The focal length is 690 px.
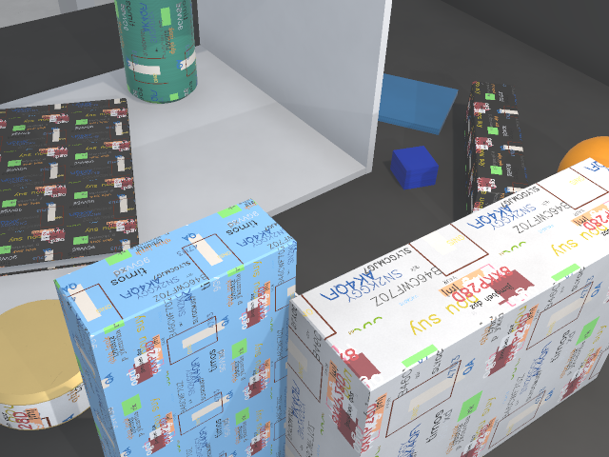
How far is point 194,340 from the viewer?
0.980 feet

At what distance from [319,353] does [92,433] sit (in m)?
0.20

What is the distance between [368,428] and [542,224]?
0.15 metres

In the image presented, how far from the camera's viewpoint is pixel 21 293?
50.8 cm

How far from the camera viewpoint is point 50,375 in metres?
0.42

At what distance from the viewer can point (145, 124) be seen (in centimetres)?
68.3

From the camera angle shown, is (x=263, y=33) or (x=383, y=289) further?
(x=263, y=33)

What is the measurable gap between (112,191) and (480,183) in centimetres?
30.5

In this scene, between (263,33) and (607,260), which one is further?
(263,33)

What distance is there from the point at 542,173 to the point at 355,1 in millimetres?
243

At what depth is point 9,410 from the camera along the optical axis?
16.31 inches

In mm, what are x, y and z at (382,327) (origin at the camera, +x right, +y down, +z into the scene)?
(35, 44, 310)

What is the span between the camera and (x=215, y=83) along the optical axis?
747 mm

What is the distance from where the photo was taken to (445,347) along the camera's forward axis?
30.3 cm

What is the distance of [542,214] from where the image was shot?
0.37 m

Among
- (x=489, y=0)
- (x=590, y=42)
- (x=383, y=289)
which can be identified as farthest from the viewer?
(x=489, y=0)

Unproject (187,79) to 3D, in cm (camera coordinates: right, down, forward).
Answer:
(-11.9, -15.2, 70.6)
